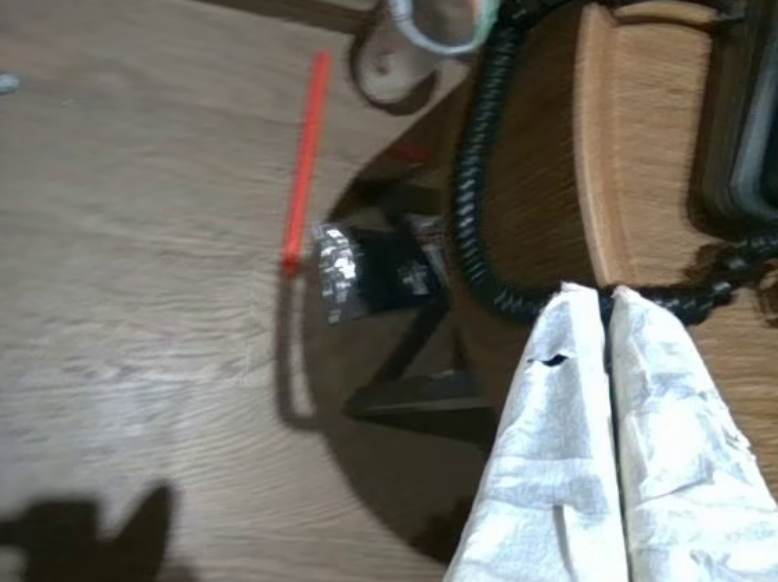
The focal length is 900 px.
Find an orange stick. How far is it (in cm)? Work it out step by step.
Location: (323, 55)
Edges: (288, 277), (321, 50)
Size in pixels = √((321 − 288)² + (277 − 50)²) = 229 px
Physical size ≈ 23.6 cm
Distance = focal length × physical size ÷ size in pixels = 900 × 23.6 ÷ 229 = 92.8 cm
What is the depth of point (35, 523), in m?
0.78
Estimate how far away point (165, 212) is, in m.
0.84
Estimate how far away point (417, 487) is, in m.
0.92
